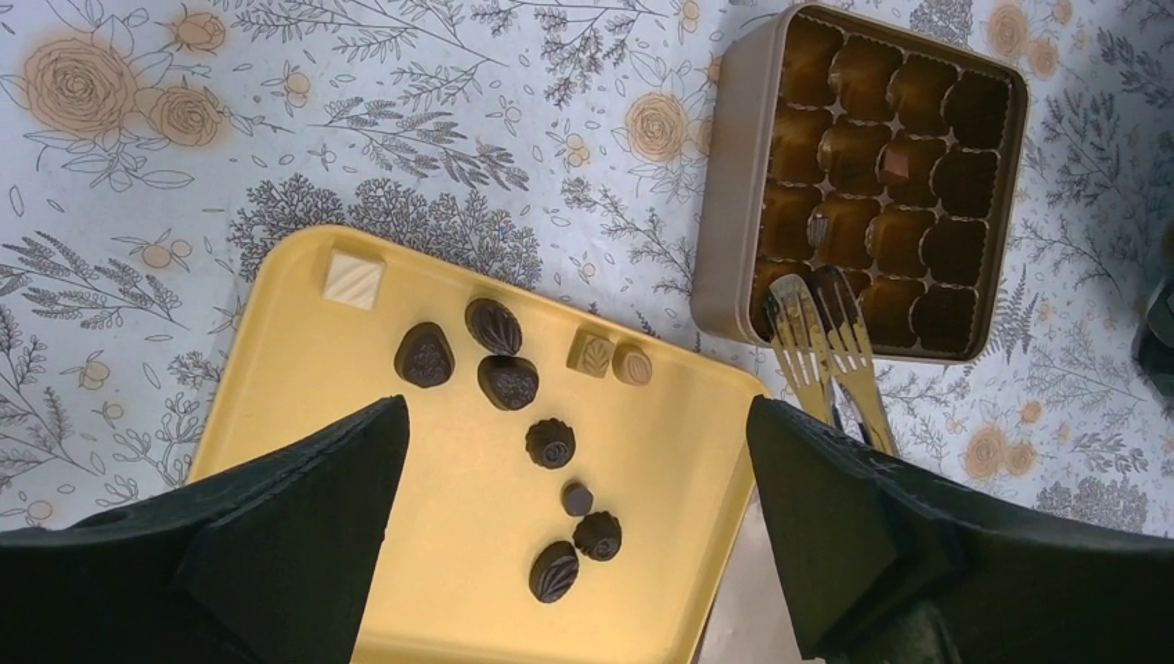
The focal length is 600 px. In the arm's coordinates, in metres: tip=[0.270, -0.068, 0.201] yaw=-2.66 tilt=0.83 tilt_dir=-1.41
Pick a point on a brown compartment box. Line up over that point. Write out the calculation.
Brown compartment box: pixel (911, 118)
Going straight down, the gripper lands at: (473, 342)
Offset right in the picture: about 0.258 m
Offset up in the picture: about 0.131 m
Picture right, in the arm's axes = (cos(yaw), sin(yaw)) = (cos(-2.66), sin(-2.66)) = (-0.886, -0.463)
Picture up, in the arm's axes = (-sin(yaw), cos(yaw)) = (0.463, -0.886)
Move = offset right * picture right + offset up * picture up = 0.258 * (-0.886, -0.463) + 0.131 * (0.463, -0.886) = (-0.168, -0.236) m
New position = tip + move = (0.270, -0.068) + (-0.168, -0.236) = (0.102, -0.304) m
Length of the move = sqrt((-0.168)^2 + (-0.236)^2) = 0.290 m
Lined up to begin with (within 0.02 m)? 0.290 >= 0.02, so no
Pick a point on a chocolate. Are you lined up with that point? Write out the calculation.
Chocolate: pixel (425, 363)
Going straight down, the gripper lands at: (473, 342)
Offset right in the picture: about -0.026 m
Offset up in the picture: about -0.009 m
Picture right, in the arm's axes = (cos(yaw), sin(yaw)) = (cos(-2.66), sin(-2.66)) = (-0.886, -0.463)
Picture up, in the arm's axes = (-sin(yaw), cos(yaw)) = (0.463, -0.886)
Move = offset right * picture right + offset up * picture up = -0.026 * (-0.886, -0.463) + (-0.009) * (0.463, -0.886) = (0.019, 0.020) m
New position = tip + move = (0.270, -0.068) + (0.019, 0.020) = (0.289, -0.048) m
Length of the move = sqrt(0.019^2 + 0.020^2) = 0.028 m
Lined up (within 0.02 m)? 0.028 >= 0.02, so no
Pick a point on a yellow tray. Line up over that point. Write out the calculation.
Yellow tray: pixel (662, 459)
Going straight down, the gripper lands at: (473, 342)
Offset right in the picture: about 0.116 m
Offset up in the picture: about -0.079 m
Picture right, in the arm's axes = (cos(yaw), sin(yaw)) = (cos(-2.66), sin(-2.66)) = (-0.886, -0.463)
Picture up, in the arm's axes = (-sin(yaw), cos(yaw)) = (0.463, -0.886)
Move = offset right * picture right + offset up * picture up = 0.116 * (-0.886, -0.463) + (-0.079) * (0.463, -0.886) = (-0.139, 0.016) m
New position = tip + move = (0.270, -0.068) + (-0.139, 0.016) = (0.131, -0.052) m
Length of the move = sqrt((-0.139)^2 + 0.016^2) = 0.140 m
Lined up to begin with (within 0.02 m)? 0.140 >= 0.02, so no
